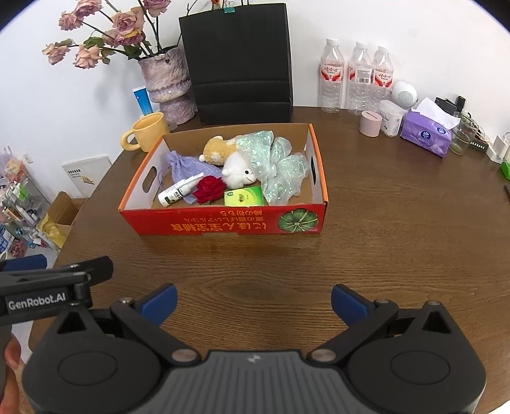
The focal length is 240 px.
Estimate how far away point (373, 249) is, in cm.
33.8
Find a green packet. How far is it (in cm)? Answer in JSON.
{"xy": [250, 196], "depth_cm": 39.9}
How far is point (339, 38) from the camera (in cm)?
45.0
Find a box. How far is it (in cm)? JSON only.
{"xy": [222, 217], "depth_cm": 34.0}
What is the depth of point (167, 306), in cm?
11.5
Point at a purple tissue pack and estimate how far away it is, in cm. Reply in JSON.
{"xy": [420, 130], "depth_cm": 45.0}
